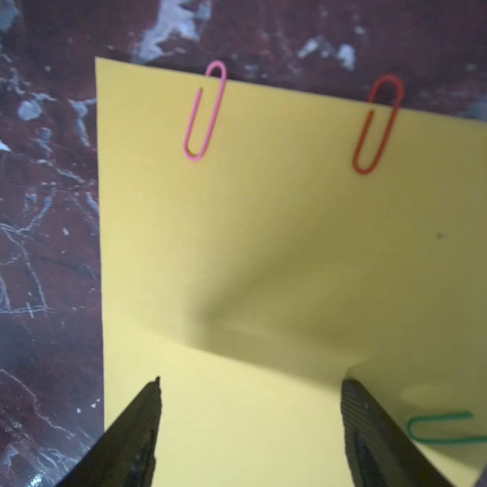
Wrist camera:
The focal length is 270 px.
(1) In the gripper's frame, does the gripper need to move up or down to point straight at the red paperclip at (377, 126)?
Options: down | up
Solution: up
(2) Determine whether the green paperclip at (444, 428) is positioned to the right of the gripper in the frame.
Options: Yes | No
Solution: Yes
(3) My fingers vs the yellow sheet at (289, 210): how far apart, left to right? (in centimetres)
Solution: 1.2 centimetres right.
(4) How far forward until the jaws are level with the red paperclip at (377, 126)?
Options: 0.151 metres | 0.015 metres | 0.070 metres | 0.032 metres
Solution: 0.015 metres
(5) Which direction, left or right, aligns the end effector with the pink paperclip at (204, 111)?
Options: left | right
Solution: left
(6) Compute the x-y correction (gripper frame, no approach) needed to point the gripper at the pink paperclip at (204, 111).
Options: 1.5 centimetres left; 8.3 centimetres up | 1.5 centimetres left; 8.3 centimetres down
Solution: 1.5 centimetres left; 8.3 centimetres up
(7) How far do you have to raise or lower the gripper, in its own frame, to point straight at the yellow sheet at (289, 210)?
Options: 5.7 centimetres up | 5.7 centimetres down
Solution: 5.7 centimetres up
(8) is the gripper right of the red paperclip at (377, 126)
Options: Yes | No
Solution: No
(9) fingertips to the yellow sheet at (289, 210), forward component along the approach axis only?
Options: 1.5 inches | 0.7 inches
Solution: 0.7 inches
